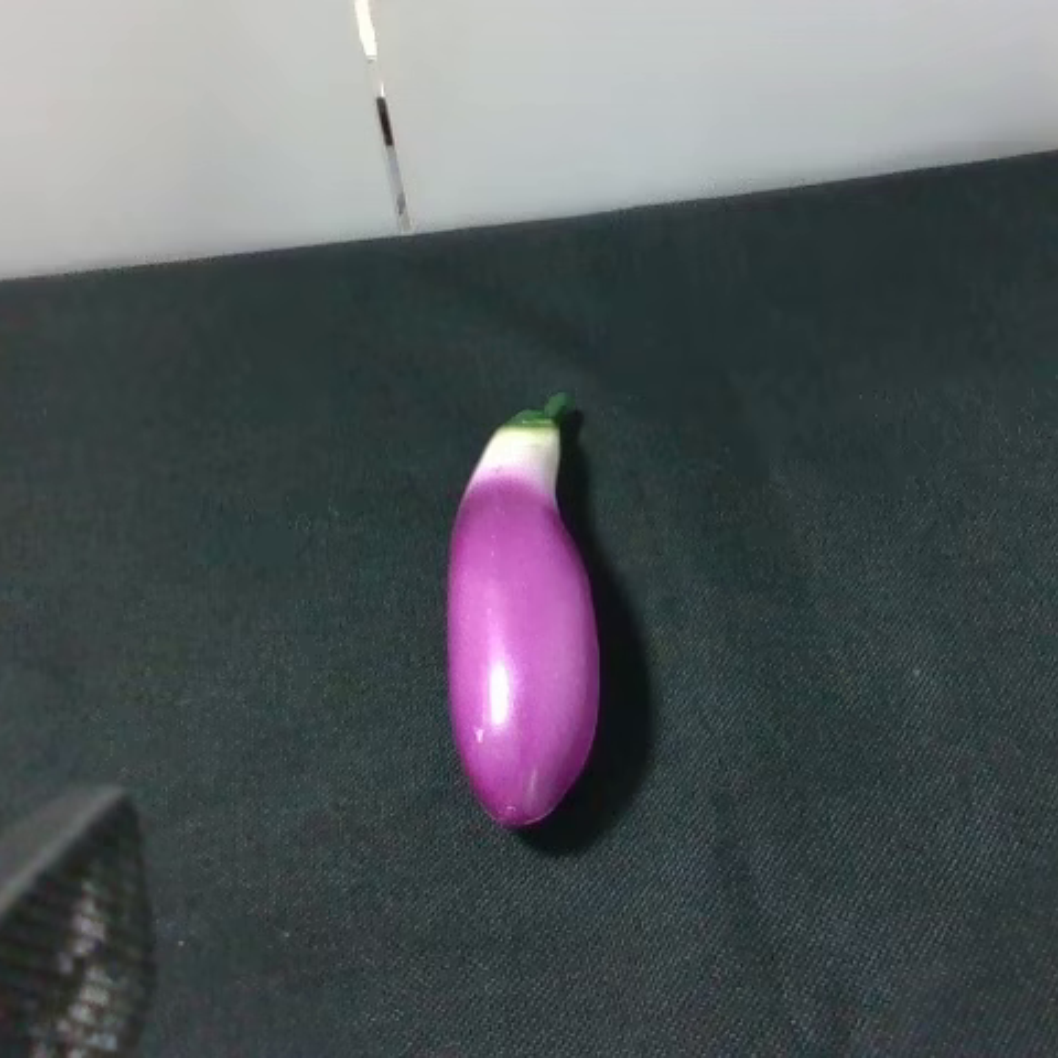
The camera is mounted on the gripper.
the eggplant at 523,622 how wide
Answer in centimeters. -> about 5 centimeters
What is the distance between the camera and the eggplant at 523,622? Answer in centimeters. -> about 44 centimeters
